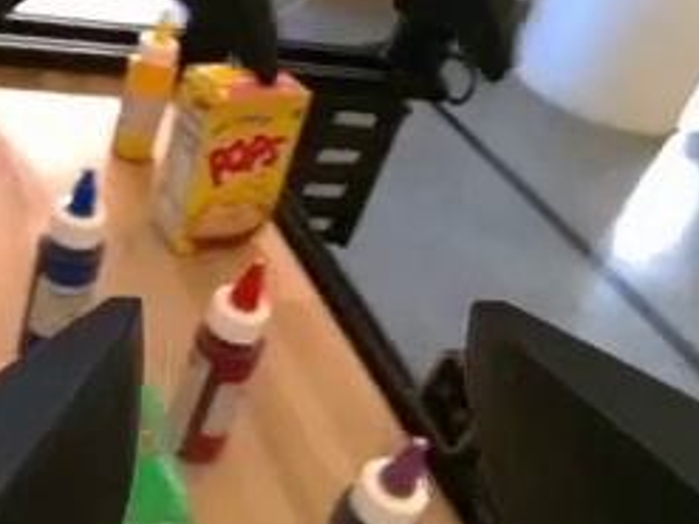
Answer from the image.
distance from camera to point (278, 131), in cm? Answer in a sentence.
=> The range from the camera to point (278, 131) is 59.3 centimetres.
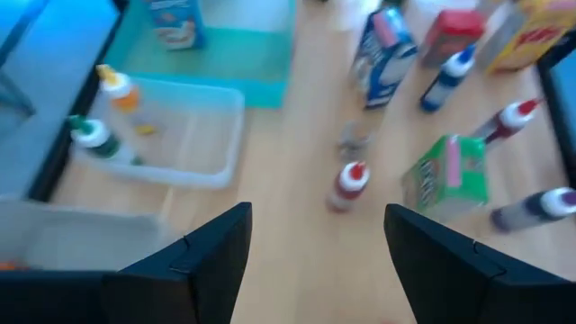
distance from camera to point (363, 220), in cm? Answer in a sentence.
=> The range from the camera to point (363, 220) is 38.7 centimetres.
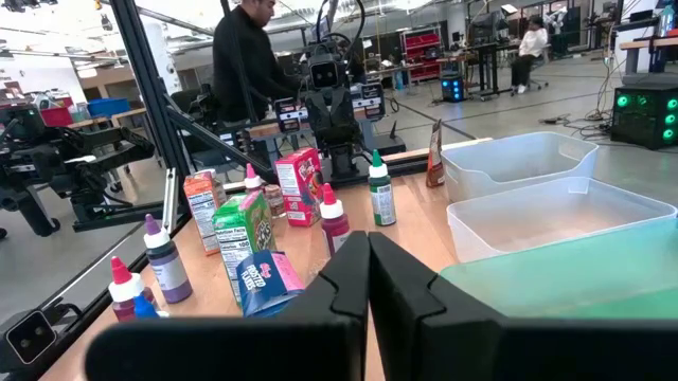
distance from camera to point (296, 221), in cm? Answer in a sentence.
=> The range from the camera to point (296, 221) is 59.9 centimetres.
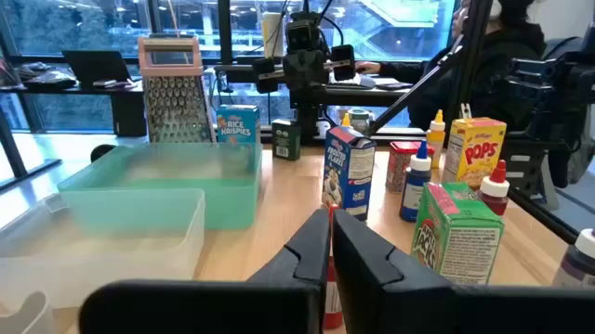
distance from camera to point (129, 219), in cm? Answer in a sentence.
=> The range from the camera to point (129, 219) is 38.4 centimetres.
